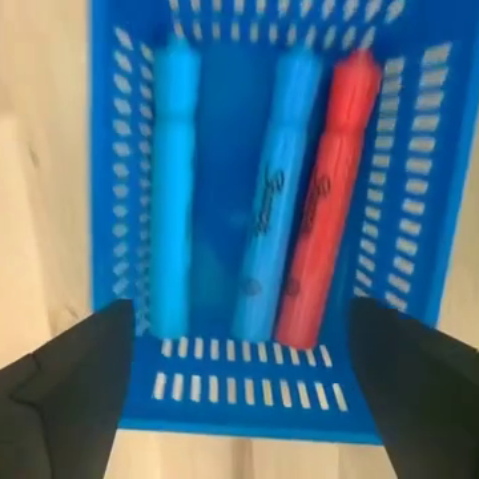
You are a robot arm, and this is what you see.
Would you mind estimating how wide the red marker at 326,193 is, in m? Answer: 0.017m
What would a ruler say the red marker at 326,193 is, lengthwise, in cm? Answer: 12.2cm
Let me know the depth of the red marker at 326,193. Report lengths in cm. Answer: 17.1cm
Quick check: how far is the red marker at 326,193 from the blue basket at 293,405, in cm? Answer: 8.3cm
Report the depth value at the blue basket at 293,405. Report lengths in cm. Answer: 16.4cm
